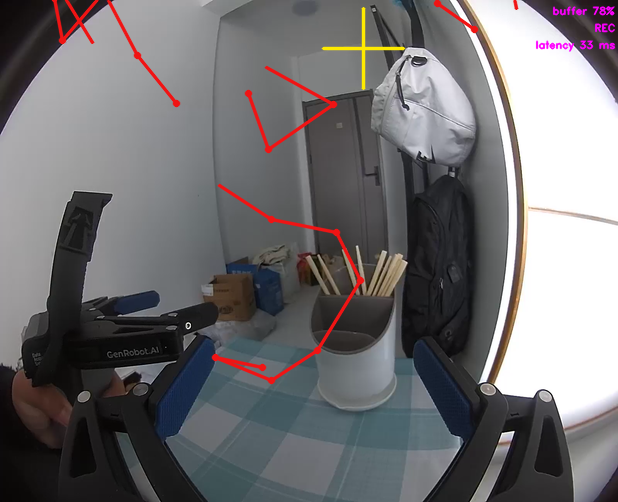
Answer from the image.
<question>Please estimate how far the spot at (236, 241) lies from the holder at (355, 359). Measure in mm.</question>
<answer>1513 mm</answer>
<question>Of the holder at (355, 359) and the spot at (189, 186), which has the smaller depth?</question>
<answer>the holder at (355, 359)</answer>
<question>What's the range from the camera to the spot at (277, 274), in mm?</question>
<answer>1577 mm</answer>
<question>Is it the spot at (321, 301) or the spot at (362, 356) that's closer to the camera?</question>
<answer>the spot at (362, 356)</answer>
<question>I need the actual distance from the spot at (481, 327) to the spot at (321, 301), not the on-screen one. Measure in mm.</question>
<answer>326 mm</answer>
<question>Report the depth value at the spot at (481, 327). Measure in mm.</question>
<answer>372 mm</answer>
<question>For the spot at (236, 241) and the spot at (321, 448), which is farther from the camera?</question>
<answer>the spot at (236, 241)</answer>
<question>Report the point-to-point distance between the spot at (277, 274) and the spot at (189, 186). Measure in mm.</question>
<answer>799 mm</answer>
